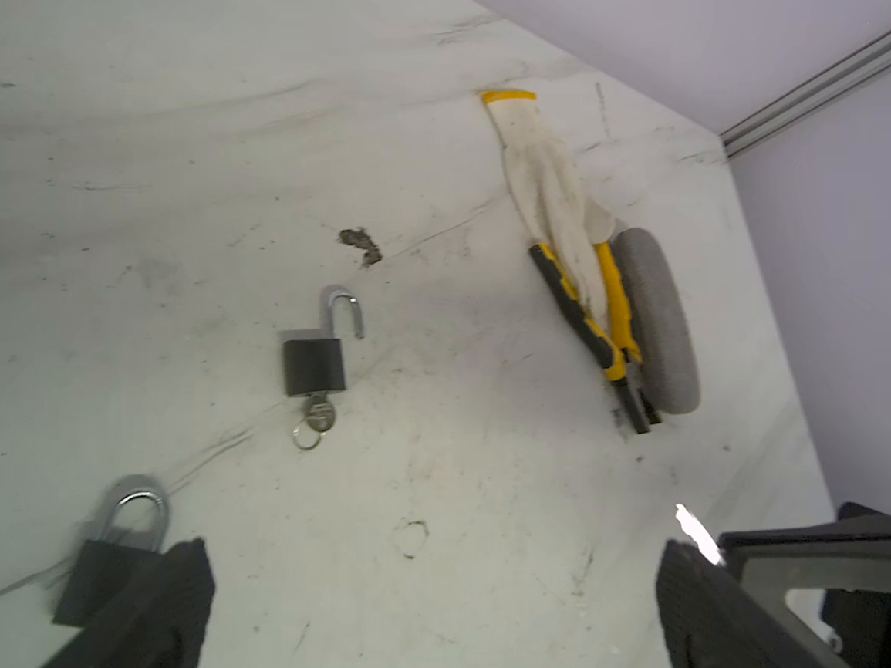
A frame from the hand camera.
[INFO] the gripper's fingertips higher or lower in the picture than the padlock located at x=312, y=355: lower
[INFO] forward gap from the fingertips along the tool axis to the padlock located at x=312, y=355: 18.0cm
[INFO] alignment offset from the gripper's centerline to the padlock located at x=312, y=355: left: 6.8cm, then down: 7.7cm
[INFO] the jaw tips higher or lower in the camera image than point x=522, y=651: higher
